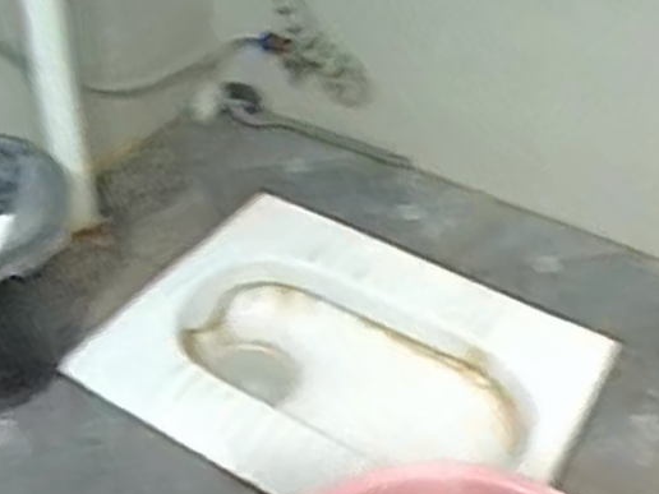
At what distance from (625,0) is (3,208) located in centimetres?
84.8

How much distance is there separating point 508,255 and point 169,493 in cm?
57.1

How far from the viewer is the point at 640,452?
1.015m

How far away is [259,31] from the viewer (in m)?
1.365

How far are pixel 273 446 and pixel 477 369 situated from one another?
0.292 metres

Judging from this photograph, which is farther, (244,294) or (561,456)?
(244,294)

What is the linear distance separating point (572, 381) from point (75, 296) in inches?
25.91

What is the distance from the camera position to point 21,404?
1017 mm

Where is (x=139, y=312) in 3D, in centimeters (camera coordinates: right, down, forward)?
(-24.0, 8.2, 113.4)

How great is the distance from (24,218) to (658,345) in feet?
2.574

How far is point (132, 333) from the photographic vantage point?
110.4 cm

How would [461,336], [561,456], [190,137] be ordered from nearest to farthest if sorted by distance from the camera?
[561,456] → [461,336] → [190,137]

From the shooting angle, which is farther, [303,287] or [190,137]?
[190,137]

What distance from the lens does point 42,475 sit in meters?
0.960

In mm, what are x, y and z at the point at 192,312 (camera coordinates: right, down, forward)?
(-186, 88, 1216)

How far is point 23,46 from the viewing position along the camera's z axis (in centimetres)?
121.7

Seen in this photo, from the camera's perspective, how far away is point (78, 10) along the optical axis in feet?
4.072

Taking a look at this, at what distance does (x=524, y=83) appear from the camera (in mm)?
1337

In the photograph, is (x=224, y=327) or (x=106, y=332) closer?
(x=106, y=332)

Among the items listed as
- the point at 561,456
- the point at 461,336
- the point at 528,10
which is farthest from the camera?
the point at 528,10

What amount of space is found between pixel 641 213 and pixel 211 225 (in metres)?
0.649

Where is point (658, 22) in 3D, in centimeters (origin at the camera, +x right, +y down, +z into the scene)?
(45.6, -31.2, 122.7)

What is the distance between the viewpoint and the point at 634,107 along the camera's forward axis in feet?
4.286
